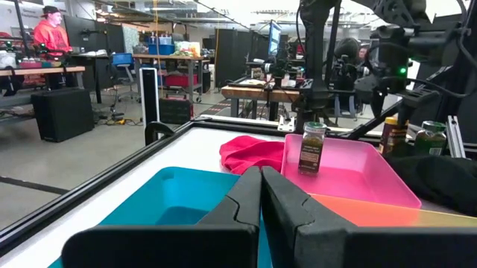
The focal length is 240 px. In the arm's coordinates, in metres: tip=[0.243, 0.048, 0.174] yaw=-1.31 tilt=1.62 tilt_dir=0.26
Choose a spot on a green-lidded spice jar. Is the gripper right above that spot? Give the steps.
Green-lidded spice jar: pixel (315, 129)
Going straight down, the gripper lands: below the image
Error right in the image ≈ 0.143 m
Error up in the image ≈ 0.365 m
Image right, in the arm's axes = (cos(yaw), sin(yaw)) = (cos(-1.31), sin(-1.31)) = (0.258, -0.966)
Image up, in the arm's axes = (-sin(yaw), cos(yaw)) = (0.966, 0.258)
Move = error right × image right + error up × image up = 0.143 × (0.258, -0.966) + 0.365 × (0.966, 0.258) = (0.389, -0.044) m
Goal = tip + move = (0.243, 0.048) + (0.389, -0.044) = (0.632, 0.004) m
Distance to move = √(0.389² + (-0.044)²) = 0.391 m
Lined up (within 0.02 m)? 0.391 ≥ 0.02, so no
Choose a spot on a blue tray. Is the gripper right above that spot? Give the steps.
Blue tray: pixel (182, 193)
Going straight down, the gripper lands: below the image
Error right in the image ≈ -0.103 m
Error up in the image ≈ 0.261 m
Image right, in the arm's axes = (cos(yaw), sin(yaw)) = (cos(-1.31), sin(-1.31)) = (0.258, -0.966)
Image up, in the arm's axes = (-sin(yaw), cos(yaw)) = (0.966, 0.258)
Move = error right × image right + error up × image up = -0.103 × (0.258, -0.966) + 0.261 × (0.966, 0.258) = (0.226, 0.167) m
Goal = tip + move = (0.243, 0.048) + (0.226, 0.167) = (0.469, 0.215) m
Distance to move = √(0.226² + 0.167²) = 0.281 m
Lined up (within 0.02 m)? 0.281 ≥ 0.02, so no
